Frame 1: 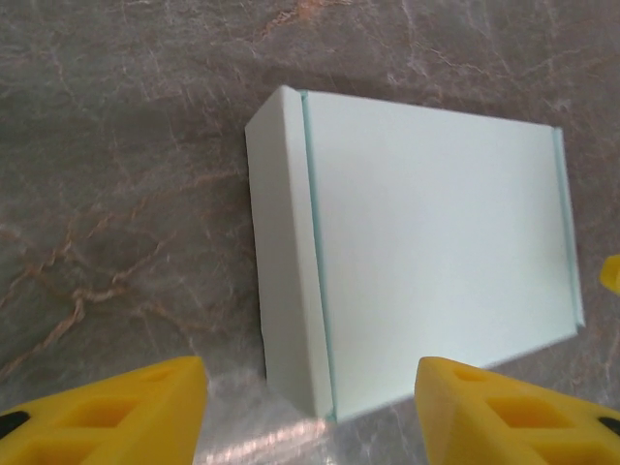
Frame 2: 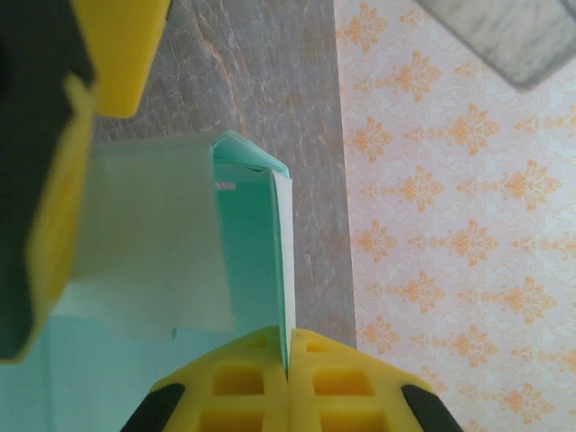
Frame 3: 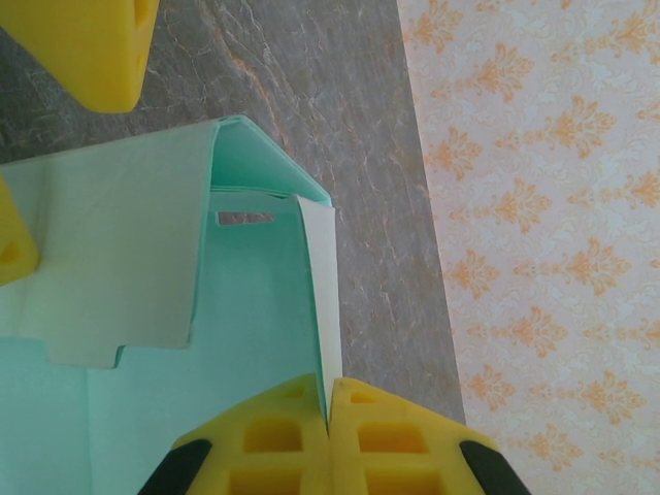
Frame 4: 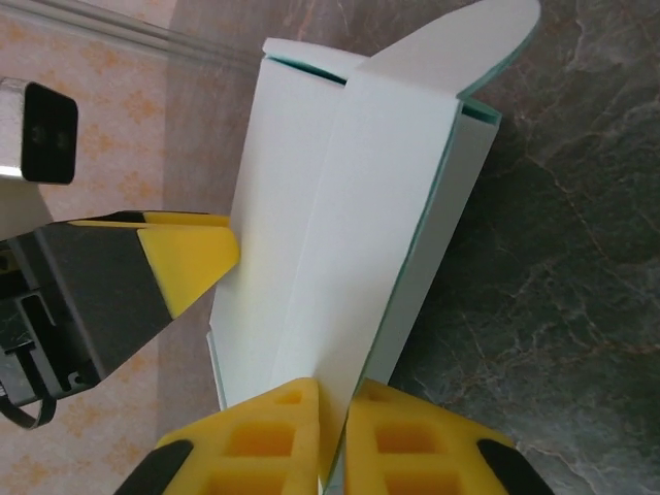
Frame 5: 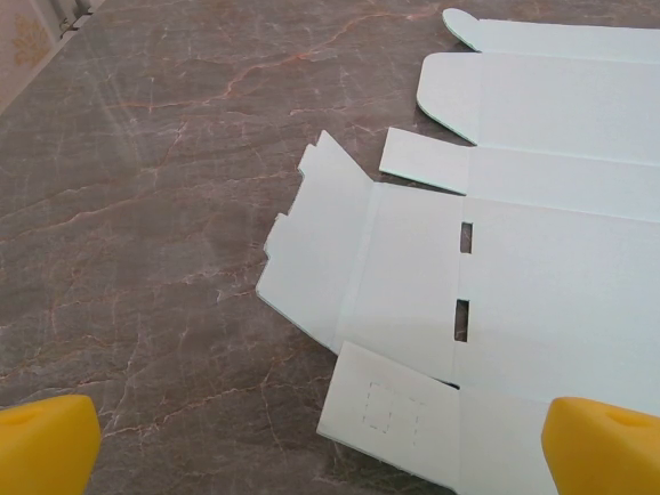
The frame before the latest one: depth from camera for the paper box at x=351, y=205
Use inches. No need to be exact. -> In camera coordinates, the paper box at x=351, y=205 has a depth of 3 inches.
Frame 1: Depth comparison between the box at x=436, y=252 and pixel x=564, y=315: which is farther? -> Ranking the box at x=436, y=252 and pixel x=564, y=315 by depth, the farther comes out as pixel x=564, y=315.
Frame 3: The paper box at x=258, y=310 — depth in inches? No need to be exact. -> The paper box at x=258, y=310 lies at roughly 5 inches from the camera.
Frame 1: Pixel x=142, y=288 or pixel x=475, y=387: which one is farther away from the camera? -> Given pixel x=142, y=288 and pixel x=475, y=387, the farther one from the lens is pixel x=142, y=288.
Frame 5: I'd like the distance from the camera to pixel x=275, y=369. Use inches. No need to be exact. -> The distance between the lens and pixel x=275, y=369 is 7 inches.
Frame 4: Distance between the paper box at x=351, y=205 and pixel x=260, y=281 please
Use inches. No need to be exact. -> Measured in 3D, the distance from the paper box at x=351, y=205 to pixel x=260, y=281 is 3 inches.
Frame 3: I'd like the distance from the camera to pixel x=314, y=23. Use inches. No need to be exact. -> From the lens, pixel x=314, y=23 is about 12 inches away.
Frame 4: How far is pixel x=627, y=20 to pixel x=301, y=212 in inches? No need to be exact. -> The 3D distance between pixel x=627, y=20 and pixel x=301, y=212 comes to 4 inches.
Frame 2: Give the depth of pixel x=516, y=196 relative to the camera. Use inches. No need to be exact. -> The distance between the lens and pixel x=516, y=196 is 17 inches.
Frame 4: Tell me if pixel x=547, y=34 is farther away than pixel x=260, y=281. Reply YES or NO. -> NO
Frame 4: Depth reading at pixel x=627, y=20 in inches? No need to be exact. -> The distance from the camera to pixel x=627, y=20 is 4 inches.
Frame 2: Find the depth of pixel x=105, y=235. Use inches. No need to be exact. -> Pixel x=105, y=235 is at a depth of 3 inches.
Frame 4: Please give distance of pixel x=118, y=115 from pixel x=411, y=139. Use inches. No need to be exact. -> The estimated distance from pixel x=411, y=139 to pixel x=118, y=115 is 28 inches.
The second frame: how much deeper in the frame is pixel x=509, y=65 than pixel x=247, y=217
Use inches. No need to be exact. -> The camera's distance to pixel x=509, y=65 is greater than its distance to pixel x=247, y=217 by 11 inches.
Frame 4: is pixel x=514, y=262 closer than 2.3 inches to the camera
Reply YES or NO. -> NO
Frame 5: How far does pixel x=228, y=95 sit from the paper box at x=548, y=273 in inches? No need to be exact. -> Going straight from the paper box at x=548, y=273 to pixel x=228, y=95 covers 9 inches.
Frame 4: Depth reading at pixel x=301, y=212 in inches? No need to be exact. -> Measured from the camera, pixel x=301, y=212 is 5 inches away.
